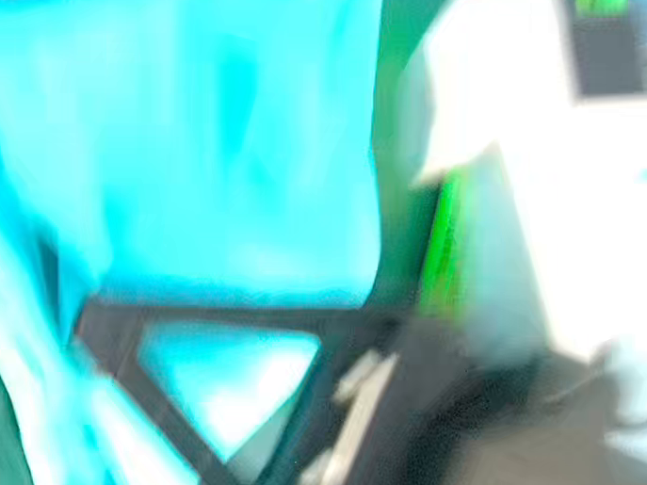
The spot at (36, 348) or the spot at (195, 227): which one is nearer the camera? -> Between the spot at (36, 348) and the spot at (195, 227), the one that comes first in depth is the spot at (36, 348).
Estimate how far from the lens the spot at (188, 313) is. -> From the lens, the spot at (188, 313) is about 0.158m away.
what depth is the spot at (353, 319) at -> As far as I can tell, the spot at (353, 319) is 0.169m from the camera.
What's the distance from my viewpoint to the spot at (583, 64)? -> The z-distance from the camera to the spot at (583, 64) is 0.158m.
Distance of the spot at (583, 64) relative to the spot at (188, 313)? -> distance from the spot at (188, 313) to the spot at (583, 64) is roughly 0.097m
